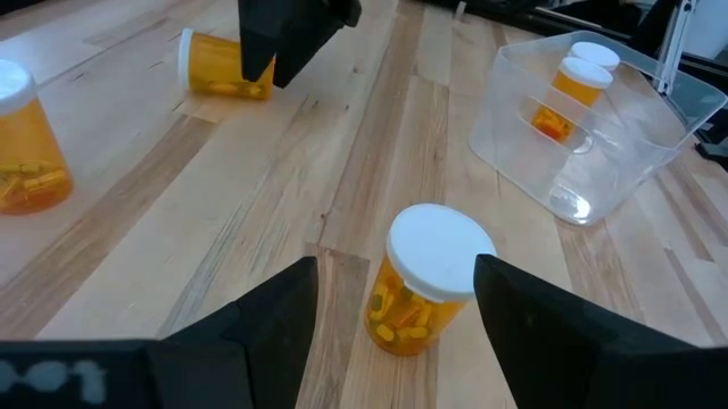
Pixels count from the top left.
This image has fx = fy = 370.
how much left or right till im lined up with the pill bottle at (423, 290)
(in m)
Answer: Right by 0.012 m
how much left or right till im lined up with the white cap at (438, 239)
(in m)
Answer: Right by 0.020 m
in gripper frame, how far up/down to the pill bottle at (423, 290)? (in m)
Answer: Down by 0.023 m
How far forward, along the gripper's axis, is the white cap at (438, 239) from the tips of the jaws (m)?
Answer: Approx. 0.045 m
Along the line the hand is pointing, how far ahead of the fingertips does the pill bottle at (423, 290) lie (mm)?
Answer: Approx. 27 mm
